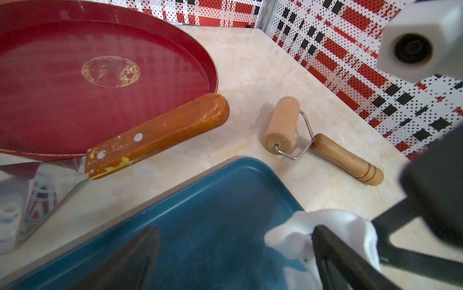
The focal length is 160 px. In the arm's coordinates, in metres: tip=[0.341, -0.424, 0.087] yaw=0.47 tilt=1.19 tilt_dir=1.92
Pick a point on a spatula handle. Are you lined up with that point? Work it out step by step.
Spatula handle: at (203, 114)
Going straight down, the gripper lands at: (213, 254)
Gap right in the picture ≈ -0.029 m
Gap up in the picture ≈ 0.069 m
Picture right, in the arm's axes = (cos(yaw), sin(yaw)) = (cos(0.47), sin(0.47)) = (0.892, 0.453)
Picture up, in the arm's axes = (-sin(yaw), cos(yaw)) = (-0.453, 0.892)
Move = gap right × picture right + gap up × picture up = -0.029 × (0.892, 0.453) + 0.069 × (-0.453, 0.892) = (-0.057, 0.048) m
Target = tip + move = (0.341, -0.424) + (-0.057, 0.048) = (0.284, -0.376) m
Length of the move = √((-0.057)² + 0.048²) = 0.075 m
Lined up (within 0.02 m)? 0.075 ≥ 0.02, so no
